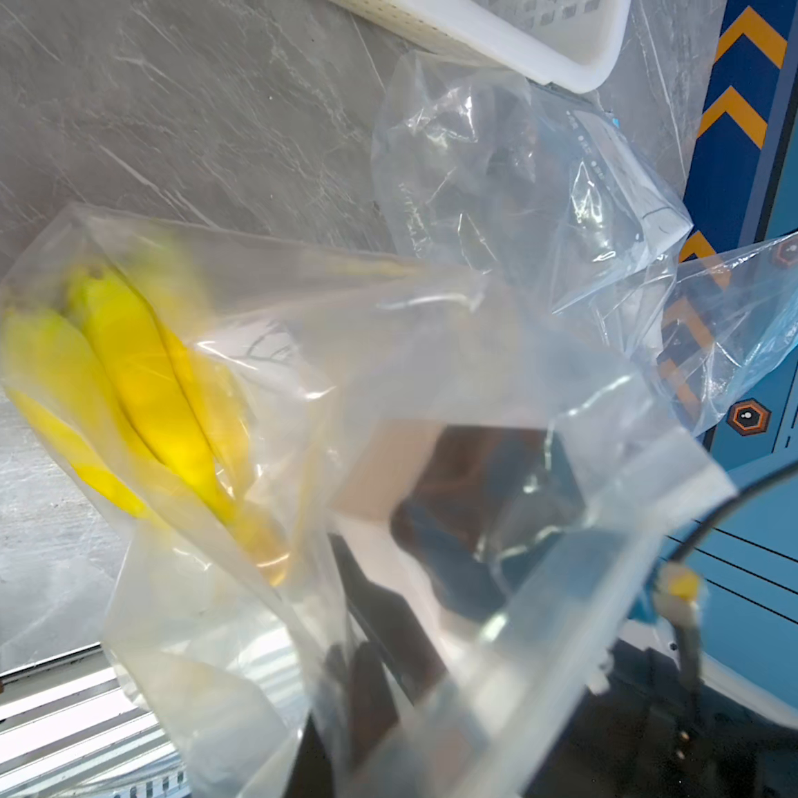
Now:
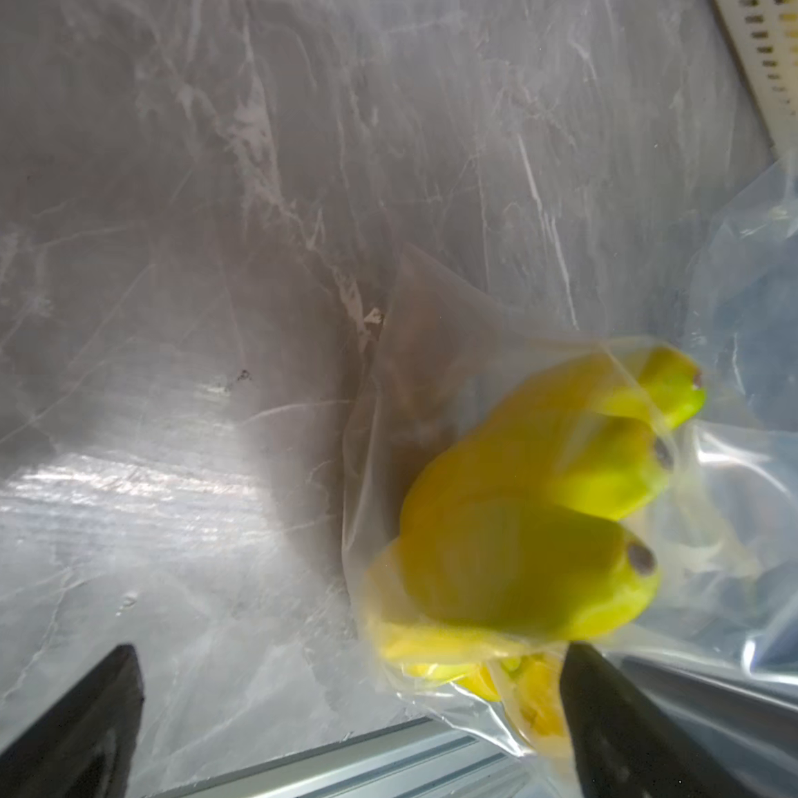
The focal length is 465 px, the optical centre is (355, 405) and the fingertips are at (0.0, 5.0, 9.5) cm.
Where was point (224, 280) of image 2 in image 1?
out of view
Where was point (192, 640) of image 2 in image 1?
out of view
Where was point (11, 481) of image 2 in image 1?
out of view
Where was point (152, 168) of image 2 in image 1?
out of view
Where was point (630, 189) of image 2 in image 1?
[259, 141]
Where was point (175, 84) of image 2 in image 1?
out of view
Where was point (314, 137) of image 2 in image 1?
out of view
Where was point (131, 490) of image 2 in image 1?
out of view
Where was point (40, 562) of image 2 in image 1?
out of view
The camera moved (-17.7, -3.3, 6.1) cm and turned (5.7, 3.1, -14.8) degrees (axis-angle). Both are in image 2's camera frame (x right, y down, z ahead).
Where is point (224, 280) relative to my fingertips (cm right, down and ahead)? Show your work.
Same point in image 1: out of view, so can't triangulate
Estimated depth ≈ 14.1 cm
Right of the camera ≈ -4.0 cm
Down from the camera ≈ -3.6 cm
From the fingertips = (right, down, depth) − fingertips = (-4.0, -3.6, 14.1) − (0.0, 5.0, 9.5) = (-4.0, -8.6, 4.6) cm
Between the fingers? no
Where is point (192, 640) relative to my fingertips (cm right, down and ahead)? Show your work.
Same point in image 1: out of view, so can't triangulate
Estimated depth ≈ 17.3 cm
Right of the camera ≈ -6.1 cm
Down from the camera ≈ 8.2 cm
From the fingertips = (right, down, depth) − fingertips = (-6.1, 8.2, 17.3) − (0.0, 5.0, 9.5) = (-6.1, 3.2, 7.8) cm
Between the fingers? no
